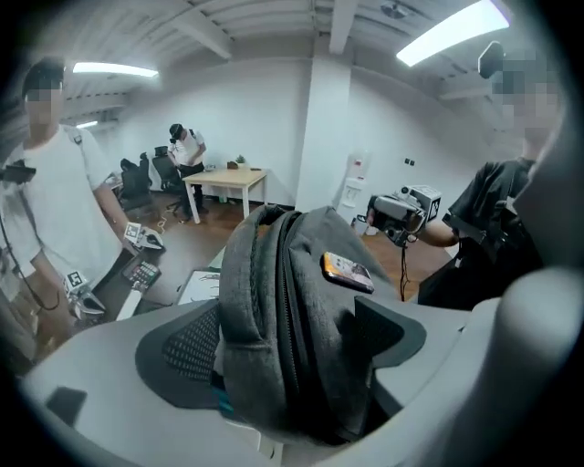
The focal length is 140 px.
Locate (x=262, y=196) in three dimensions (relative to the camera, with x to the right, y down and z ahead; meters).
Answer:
(-0.520, -0.659, 2.506)

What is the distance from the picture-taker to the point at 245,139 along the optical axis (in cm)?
195.6

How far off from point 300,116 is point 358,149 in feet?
3.302

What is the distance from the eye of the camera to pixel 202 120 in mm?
1777

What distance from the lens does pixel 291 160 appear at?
2086 mm

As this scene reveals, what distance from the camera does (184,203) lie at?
1815 mm

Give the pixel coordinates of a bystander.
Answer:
[46, 209]

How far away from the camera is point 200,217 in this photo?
6.560ft

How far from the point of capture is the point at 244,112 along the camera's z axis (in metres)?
1.719

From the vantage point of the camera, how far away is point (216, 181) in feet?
4.820

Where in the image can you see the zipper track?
(286, 295)

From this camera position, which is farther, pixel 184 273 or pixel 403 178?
pixel 403 178

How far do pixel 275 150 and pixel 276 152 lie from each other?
1.83 inches

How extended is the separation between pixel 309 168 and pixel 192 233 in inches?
75.73

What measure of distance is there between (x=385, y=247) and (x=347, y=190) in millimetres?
1122

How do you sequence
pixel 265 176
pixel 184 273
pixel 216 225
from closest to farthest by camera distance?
1. pixel 184 273
2. pixel 216 225
3. pixel 265 176

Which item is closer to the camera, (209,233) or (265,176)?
(209,233)

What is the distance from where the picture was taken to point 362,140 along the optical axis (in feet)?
5.693

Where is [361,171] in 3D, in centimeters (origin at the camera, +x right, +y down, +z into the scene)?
(104.4, -88.6, 178.4)
